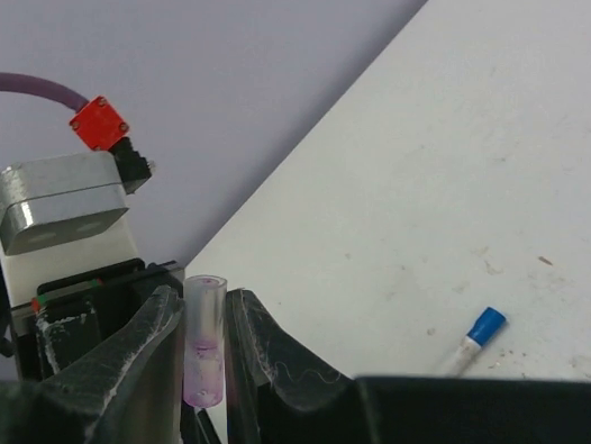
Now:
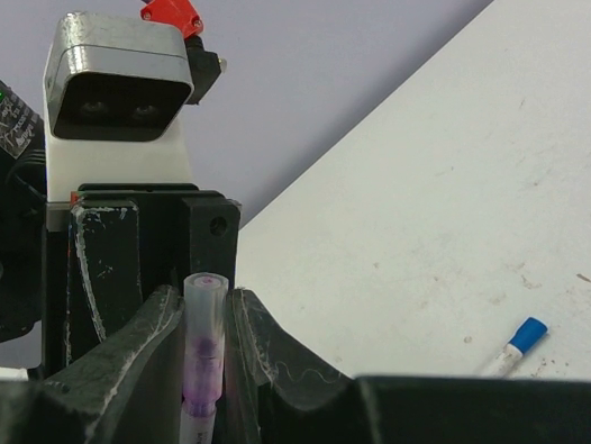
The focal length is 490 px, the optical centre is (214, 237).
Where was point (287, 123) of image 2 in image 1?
[259, 113]
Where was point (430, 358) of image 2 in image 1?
[395, 352]
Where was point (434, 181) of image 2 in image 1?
[404, 162]
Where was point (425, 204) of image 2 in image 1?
[395, 187]
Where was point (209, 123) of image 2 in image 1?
[177, 124]
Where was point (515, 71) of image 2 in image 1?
[487, 33]
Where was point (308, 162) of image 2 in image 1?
[288, 149]
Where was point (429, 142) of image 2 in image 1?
[401, 119]
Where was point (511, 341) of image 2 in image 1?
[470, 332]
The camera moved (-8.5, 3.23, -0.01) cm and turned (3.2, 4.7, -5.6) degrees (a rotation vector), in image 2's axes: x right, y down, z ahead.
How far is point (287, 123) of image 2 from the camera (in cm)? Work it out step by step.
Match in image 1: (259, 113)
Lens distortion: small
Without the rotation = (259, 113) rotated by (-3.2, -4.7, 5.6) degrees = (229, 145)
Disparity in x = 229 - 287 = -58 px
Pixels from centre = 229 - 214 = 15 px
Depth = (focal length * move right - pixels from centre * move ahead) / disparity = (490 * (-8.5) - 15 * (-0.01)) / (-58) = (-4165 - (-0.15)) / (-58) = -4164.85 / (-58) = 71.8 cm
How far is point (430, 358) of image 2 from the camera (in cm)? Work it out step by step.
Match in image 1: (395, 352)
Lens distortion: small
Without the rotation = (395, 352) rotated by (-3.2, -4.7, 5.6) degrees = (340, 393)
Disparity in x = 340 - 430 = -90 px
Pixels from centre = 340 - 214 = 126 px
Depth = (focal length * move right - pixels from centre * move ahead) / disparity = (490 * (-8.5) - 126 * (-0.01)) / (-90) = (-4165 - (-1.26)) / (-90) = -4163.74 / (-90) = 46.3 cm
